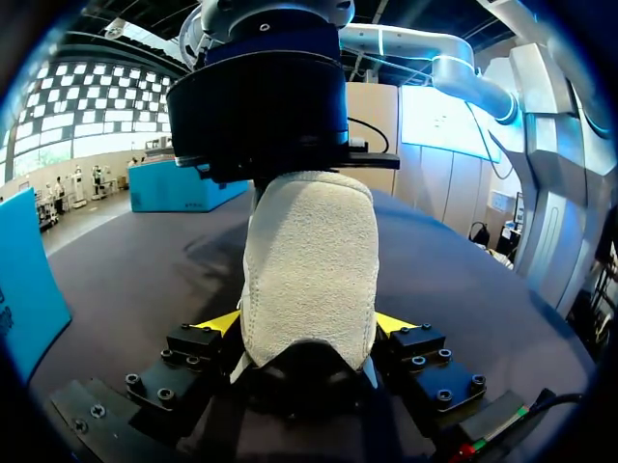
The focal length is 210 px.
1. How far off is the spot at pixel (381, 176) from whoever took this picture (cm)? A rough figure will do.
Roughly 211 centimetres.
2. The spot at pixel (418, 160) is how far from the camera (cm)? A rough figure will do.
Roughly 190 centimetres.
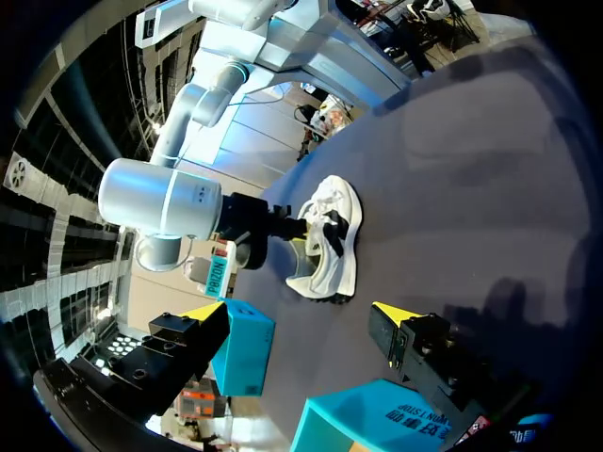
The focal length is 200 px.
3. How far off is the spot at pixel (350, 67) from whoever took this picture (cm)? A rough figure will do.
Roughly 57 centimetres.
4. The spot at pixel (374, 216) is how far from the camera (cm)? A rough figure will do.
Roughly 38 centimetres.
